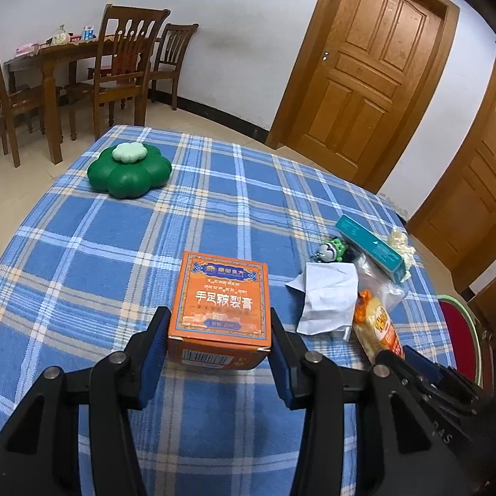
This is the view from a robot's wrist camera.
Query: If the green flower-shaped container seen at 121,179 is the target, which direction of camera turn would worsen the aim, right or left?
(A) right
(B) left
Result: A
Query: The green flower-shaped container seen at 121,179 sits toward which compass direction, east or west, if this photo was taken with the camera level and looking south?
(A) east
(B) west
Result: A
